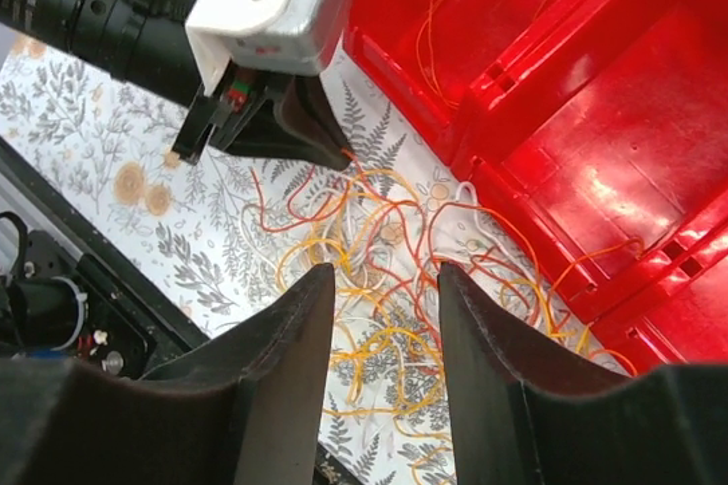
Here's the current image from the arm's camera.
<question>Rotate the picture 90 degrees clockwise: which edge, top or bottom, is the black cylinder seen at 111,8 now closer to? Answer in JSON.</question>
<answer>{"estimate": "top"}</answer>
<question>Which image half, left or right, should the arm drop a lid in so it shares a side with the part of the red tray seen at 648,110? Answer in JSON.</question>
<answer>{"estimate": "right"}</answer>
